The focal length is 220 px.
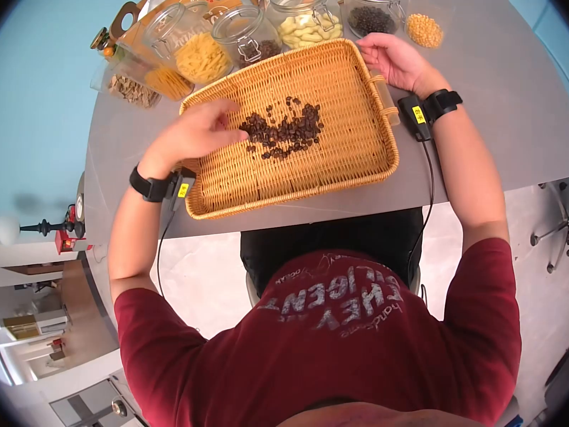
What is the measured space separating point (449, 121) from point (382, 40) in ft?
0.49

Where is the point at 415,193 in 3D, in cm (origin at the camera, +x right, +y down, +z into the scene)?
(20.5, -3.0, 29.5)

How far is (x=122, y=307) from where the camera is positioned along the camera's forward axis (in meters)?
0.23

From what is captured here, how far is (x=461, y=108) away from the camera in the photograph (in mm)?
204

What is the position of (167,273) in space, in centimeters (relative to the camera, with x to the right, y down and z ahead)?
(-76.4, 39.7, 124.9)

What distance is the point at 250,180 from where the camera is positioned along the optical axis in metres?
0.37

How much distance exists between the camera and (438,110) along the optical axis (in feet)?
0.73

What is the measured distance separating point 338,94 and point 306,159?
127mm

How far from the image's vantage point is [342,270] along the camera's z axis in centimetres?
35.8

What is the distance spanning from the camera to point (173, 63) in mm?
321

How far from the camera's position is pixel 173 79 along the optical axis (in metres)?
0.35

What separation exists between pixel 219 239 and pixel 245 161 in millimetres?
1036

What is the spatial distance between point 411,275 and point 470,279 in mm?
297

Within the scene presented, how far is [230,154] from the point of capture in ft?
1.24

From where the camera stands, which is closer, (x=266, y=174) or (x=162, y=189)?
(x=162, y=189)

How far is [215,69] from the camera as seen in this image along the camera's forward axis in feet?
1.14

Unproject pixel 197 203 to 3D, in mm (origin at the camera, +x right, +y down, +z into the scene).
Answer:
(-161, -18, 385)

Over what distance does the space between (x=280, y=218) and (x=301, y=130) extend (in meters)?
0.15

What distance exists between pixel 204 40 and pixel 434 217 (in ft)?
3.45

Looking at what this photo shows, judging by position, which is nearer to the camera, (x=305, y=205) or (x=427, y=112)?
(x=427, y=112)
